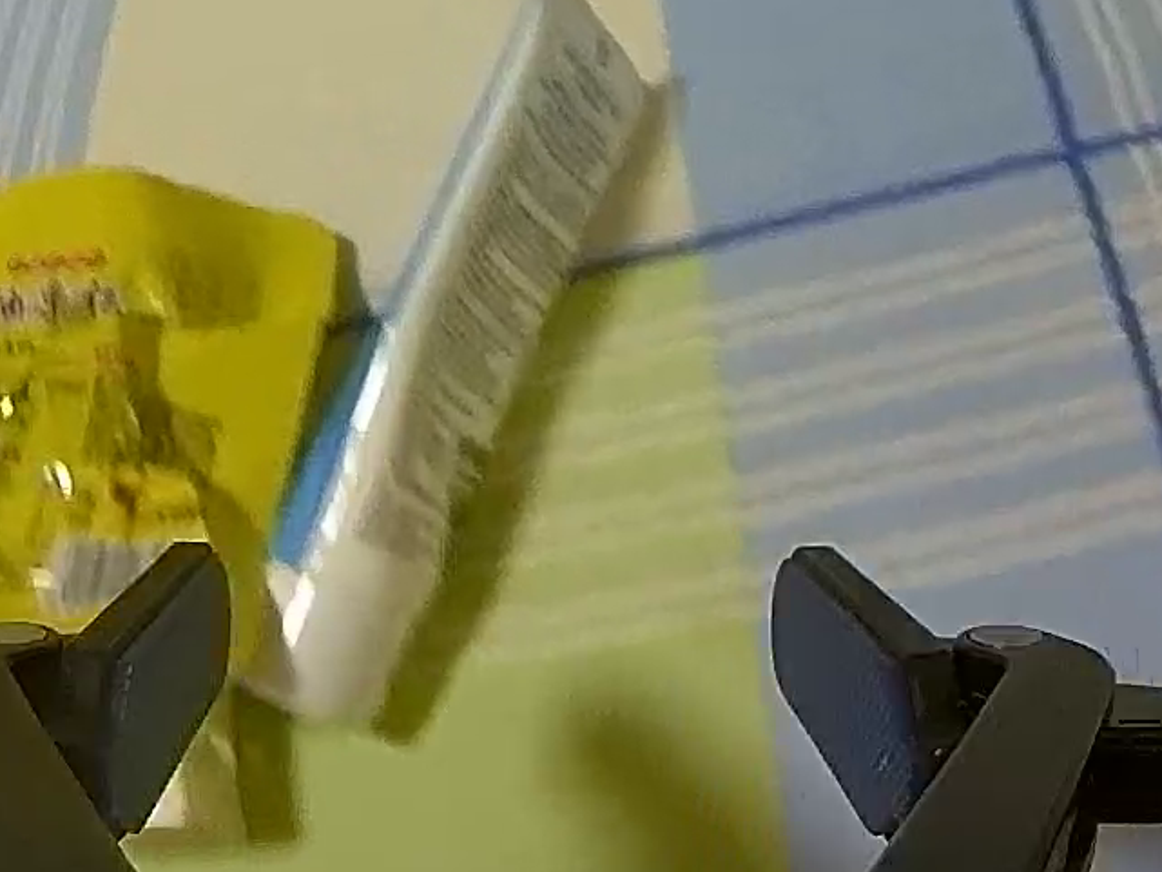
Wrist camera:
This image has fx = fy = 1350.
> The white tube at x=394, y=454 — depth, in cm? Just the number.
22.0
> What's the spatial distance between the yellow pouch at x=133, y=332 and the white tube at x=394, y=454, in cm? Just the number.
5.8
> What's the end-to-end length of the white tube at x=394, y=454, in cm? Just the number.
13.6
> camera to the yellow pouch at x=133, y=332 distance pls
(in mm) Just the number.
243
